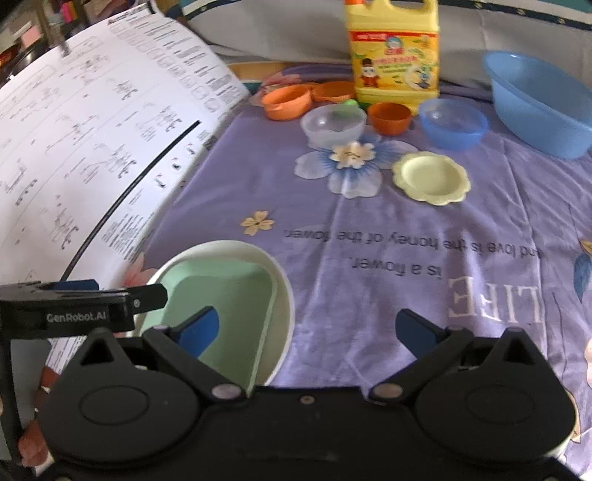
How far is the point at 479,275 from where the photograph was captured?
218 millimetres

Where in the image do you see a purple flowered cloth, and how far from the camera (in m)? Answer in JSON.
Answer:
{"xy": [407, 278], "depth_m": 0.235}

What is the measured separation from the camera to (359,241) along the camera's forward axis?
27.1 cm

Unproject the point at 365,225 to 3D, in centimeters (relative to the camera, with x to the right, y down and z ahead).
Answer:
(6.2, -2.0, 28.2)

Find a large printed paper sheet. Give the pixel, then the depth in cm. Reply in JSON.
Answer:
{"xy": [85, 147], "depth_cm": 33.1}

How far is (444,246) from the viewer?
24.5 cm

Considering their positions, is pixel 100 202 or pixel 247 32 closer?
pixel 100 202

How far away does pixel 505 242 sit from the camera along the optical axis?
230 millimetres

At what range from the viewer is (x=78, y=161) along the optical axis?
0.320m

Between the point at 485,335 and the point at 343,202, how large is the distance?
206mm

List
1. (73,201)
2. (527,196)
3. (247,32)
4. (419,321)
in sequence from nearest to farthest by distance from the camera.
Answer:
(419,321) < (527,196) < (73,201) < (247,32)

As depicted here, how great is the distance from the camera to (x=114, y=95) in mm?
373

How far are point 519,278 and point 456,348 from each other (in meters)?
0.211

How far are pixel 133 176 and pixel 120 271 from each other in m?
0.160

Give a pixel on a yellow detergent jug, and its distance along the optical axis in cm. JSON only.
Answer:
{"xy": [394, 51], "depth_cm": 33.4}

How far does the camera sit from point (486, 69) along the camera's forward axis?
11.68 inches

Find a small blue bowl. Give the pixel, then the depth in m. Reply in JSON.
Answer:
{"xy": [453, 123], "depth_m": 0.358}

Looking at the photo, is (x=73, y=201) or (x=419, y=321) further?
(x=73, y=201)

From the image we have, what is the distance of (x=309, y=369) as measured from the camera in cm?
20.4

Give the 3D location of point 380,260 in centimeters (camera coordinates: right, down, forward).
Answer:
(7.0, 1.5, 25.2)

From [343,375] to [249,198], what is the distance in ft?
0.800

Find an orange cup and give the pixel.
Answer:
(390, 117)

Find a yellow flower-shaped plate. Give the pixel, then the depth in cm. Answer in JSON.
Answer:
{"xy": [431, 180], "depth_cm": 30.3}
